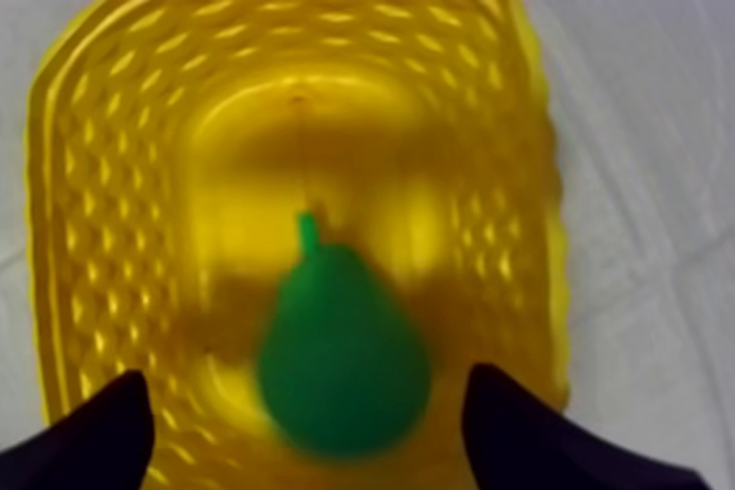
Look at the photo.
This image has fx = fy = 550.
1. the green pear how wide
A) 0.080 meters B) 0.051 meters
A)
2. From the camera, how far is the green pear?
A) 0.459 meters B) 0.252 meters
B)
3. depth of the yellow basket
A) 0.086 meters B) 0.179 meters C) 0.373 meters D) 0.041 meters
B)
